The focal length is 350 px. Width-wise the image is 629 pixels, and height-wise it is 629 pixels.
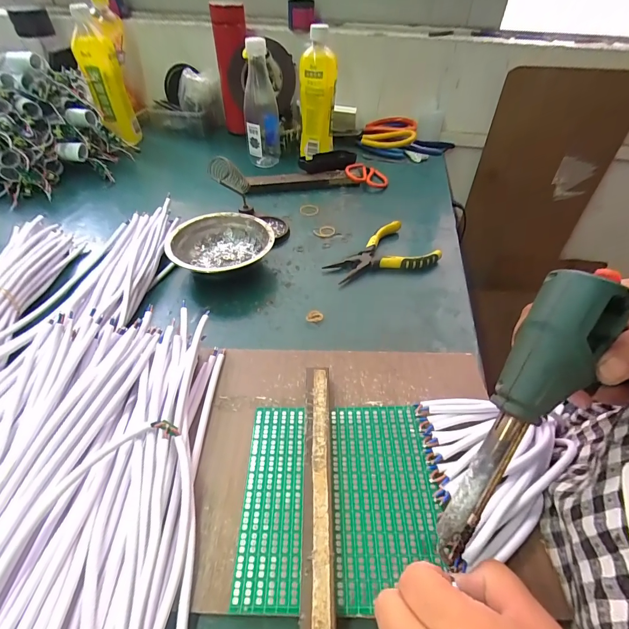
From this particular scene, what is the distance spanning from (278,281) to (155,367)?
0.19m

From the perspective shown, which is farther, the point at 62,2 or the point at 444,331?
the point at 62,2

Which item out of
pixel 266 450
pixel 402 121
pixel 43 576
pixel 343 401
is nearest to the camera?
pixel 43 576

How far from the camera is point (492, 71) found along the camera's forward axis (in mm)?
582

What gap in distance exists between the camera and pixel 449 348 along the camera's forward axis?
36.3 cm

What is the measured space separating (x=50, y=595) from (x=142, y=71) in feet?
2.96

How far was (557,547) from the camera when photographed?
0.765 ft

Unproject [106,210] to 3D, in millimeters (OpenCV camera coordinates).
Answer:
(-337, -168, 570)

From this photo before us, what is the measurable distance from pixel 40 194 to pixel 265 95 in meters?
0.41

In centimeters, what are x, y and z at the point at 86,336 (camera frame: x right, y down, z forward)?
(-19.2, 1.8, 29.8)

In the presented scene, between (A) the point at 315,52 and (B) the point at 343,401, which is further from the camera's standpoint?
(A) the point at 315,52

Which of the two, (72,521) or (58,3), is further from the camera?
(58,3)

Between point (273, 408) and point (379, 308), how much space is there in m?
0.18

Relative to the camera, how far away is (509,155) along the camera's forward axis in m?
0.69

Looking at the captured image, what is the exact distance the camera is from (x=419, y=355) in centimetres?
35.2

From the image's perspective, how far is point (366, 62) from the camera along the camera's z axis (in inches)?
27.16

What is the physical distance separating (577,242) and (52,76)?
1.07 m

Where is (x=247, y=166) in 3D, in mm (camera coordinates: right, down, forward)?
(-127, -281, 670)

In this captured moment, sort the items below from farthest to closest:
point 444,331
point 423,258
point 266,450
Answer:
point 423,258
point 444,331
point 266,450

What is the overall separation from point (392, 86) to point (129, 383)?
0.82 meters

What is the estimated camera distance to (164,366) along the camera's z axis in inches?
11.85

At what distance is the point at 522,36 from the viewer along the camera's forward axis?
0.53 meters

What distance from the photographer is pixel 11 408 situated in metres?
0.27
